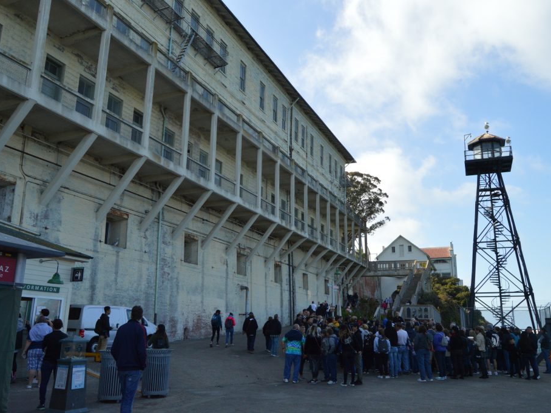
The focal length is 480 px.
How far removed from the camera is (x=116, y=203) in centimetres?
1906

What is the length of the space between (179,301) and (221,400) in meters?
11.8

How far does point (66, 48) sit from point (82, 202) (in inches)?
219

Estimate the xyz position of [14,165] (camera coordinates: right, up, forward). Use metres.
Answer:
(-8.15, 1.27, 15.17)

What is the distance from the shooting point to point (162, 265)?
21.0m

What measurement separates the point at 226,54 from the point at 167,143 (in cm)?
777

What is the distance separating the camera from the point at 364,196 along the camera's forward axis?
53127mm

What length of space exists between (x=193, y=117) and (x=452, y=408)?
694 inches

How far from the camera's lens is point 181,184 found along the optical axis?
21.4 m

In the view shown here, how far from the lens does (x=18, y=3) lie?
1544 cm

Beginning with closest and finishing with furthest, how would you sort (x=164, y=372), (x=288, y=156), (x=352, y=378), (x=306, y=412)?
(x=306, y=412) → (x=164, y=372) → (x=352, y=378) → (x=288, y=156)

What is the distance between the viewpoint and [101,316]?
47.2 feet

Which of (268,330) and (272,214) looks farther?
(272,214)

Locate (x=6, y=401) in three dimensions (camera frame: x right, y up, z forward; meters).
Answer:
(-4.18, -3.03, 7.55)

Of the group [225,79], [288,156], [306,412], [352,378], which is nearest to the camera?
[306,412]

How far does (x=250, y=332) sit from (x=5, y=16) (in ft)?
45.1

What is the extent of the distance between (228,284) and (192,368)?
11.2 metres

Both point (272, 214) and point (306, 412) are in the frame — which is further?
point (272, 214)

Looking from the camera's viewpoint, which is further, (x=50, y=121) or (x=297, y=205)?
(x=297, y=205)

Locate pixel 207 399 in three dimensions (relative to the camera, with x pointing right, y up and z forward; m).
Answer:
(-1.47, -4.15, 10.42)

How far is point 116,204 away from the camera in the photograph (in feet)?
62.5

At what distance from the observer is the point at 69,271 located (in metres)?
15.4

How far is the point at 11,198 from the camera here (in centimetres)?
1499
